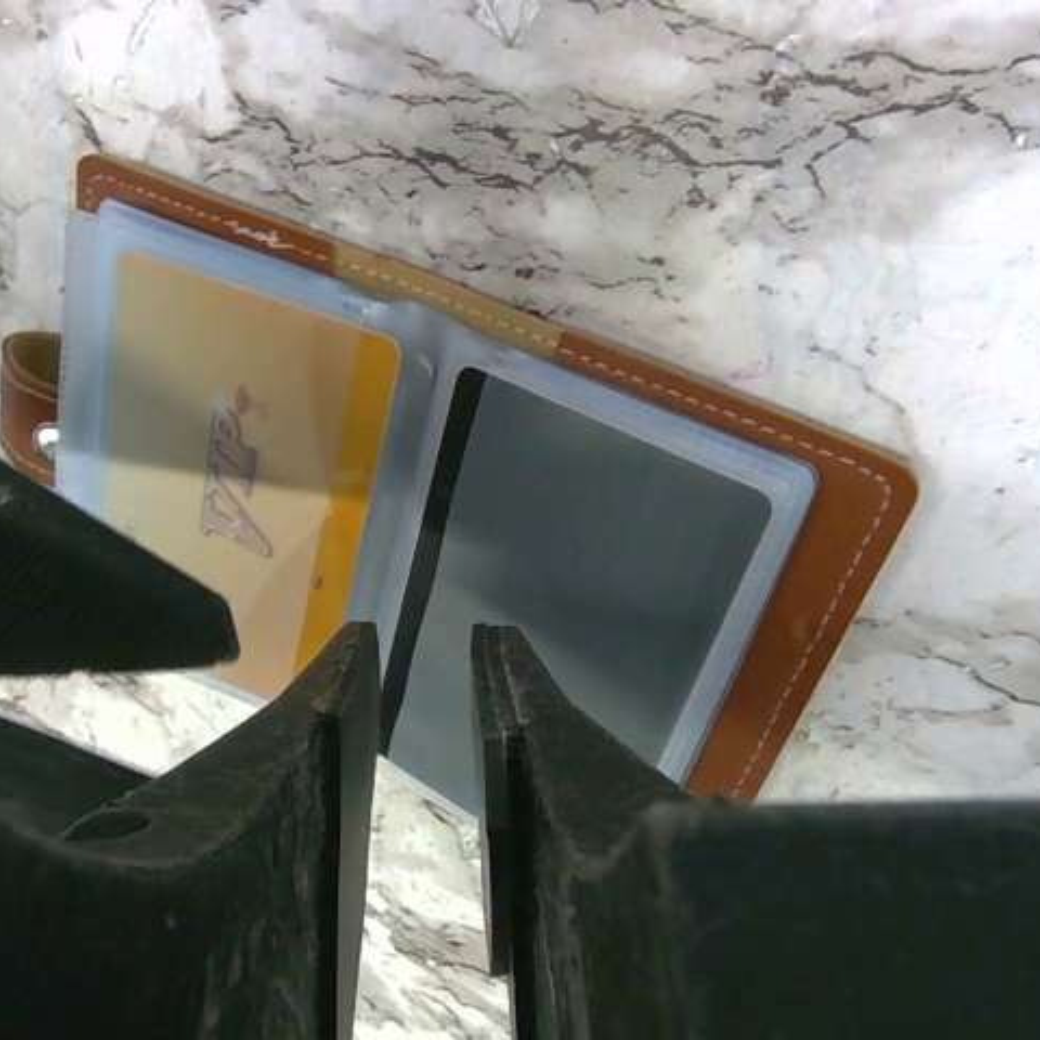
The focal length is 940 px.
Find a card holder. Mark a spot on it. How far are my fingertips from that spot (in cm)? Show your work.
Where the fingertips would meet: pixel (427, 642), depth ≈ 14.9 cm
Card holder: pixel (479, 471), depth ≈ 16.0 cm
Ahead = object depth − fingertip depth = 16.0 − 14.9 = 1.1 cm
Right of the fingertips ≈ 0.8 cm
Down from the fingertips ≈ -2.8 cm
Straight-line distance = √(ahead² + right² + down²) = √(1.1² + 0.8² + (-2.8)²) = 3.1 cm
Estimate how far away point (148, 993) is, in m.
0.047
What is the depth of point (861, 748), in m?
0.154
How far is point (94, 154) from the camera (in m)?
0.173
